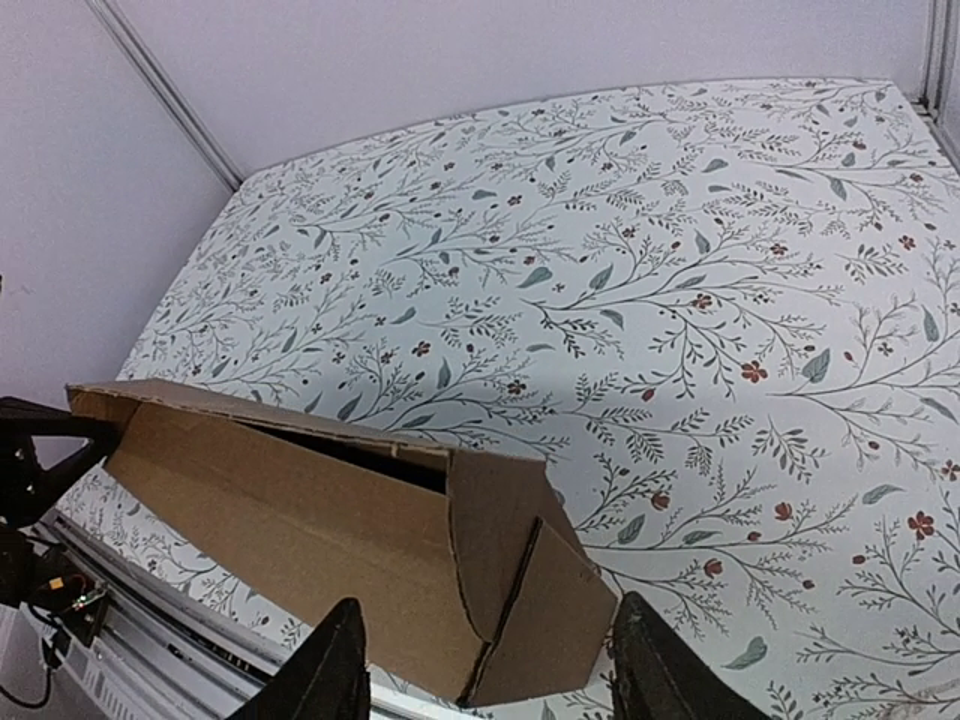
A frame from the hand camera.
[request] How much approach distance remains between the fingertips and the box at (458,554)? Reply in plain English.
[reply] Along the tool axis, the box at (458,554) sits beyond the tool tip by 0.022 m.
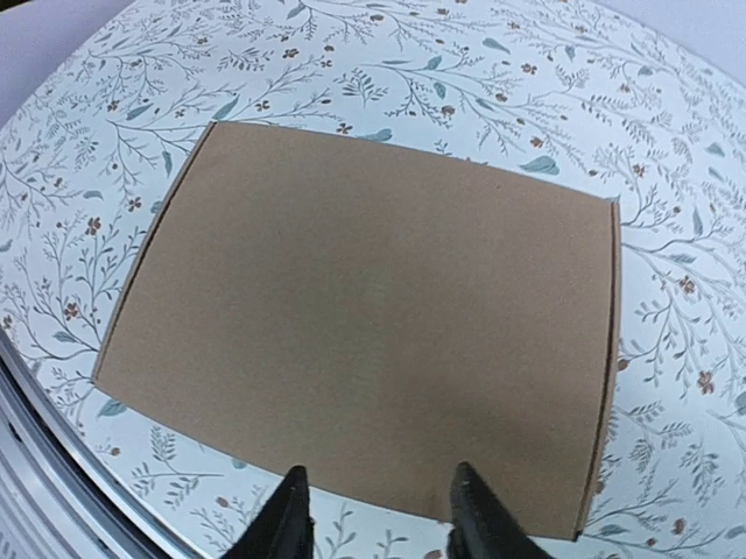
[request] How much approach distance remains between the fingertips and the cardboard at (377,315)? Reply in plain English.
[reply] Along the tool axis, the cardboard at (377,315) sits beyond the tool tip by 0.094 m.
